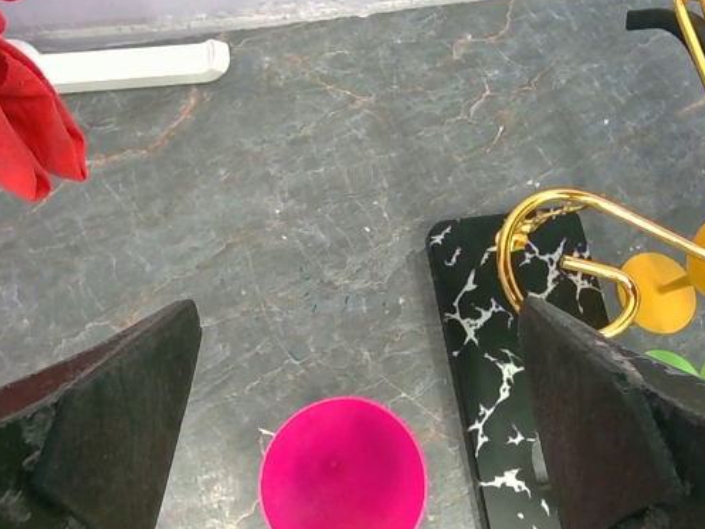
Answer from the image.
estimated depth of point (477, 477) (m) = 0.426
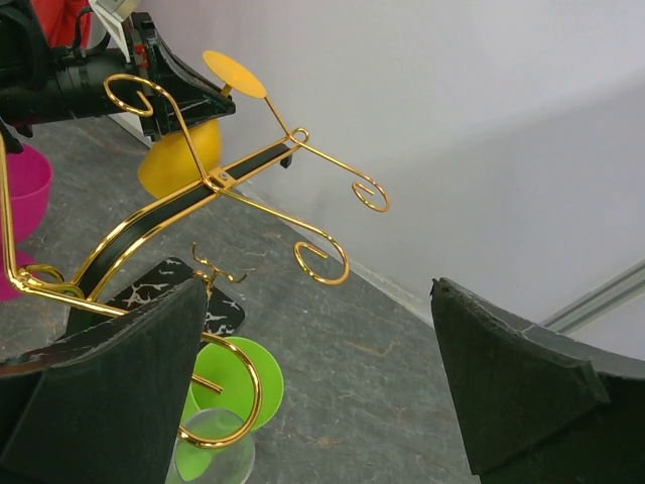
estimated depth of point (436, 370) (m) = 0.709
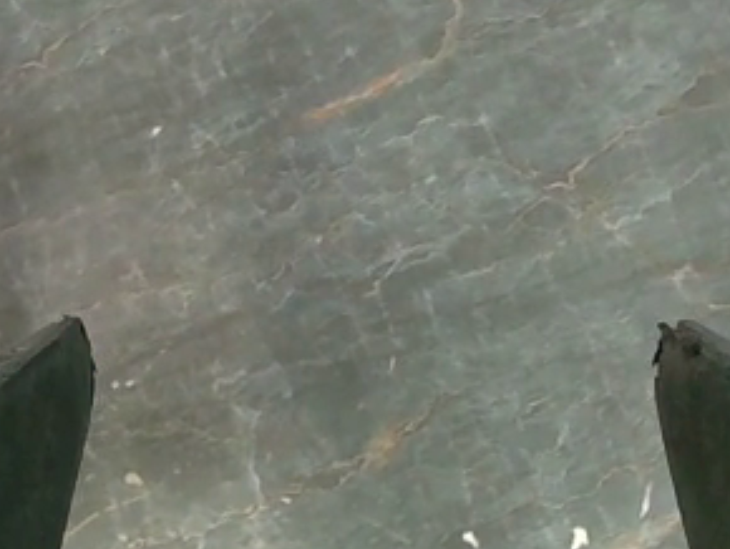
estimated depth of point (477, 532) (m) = 0.439
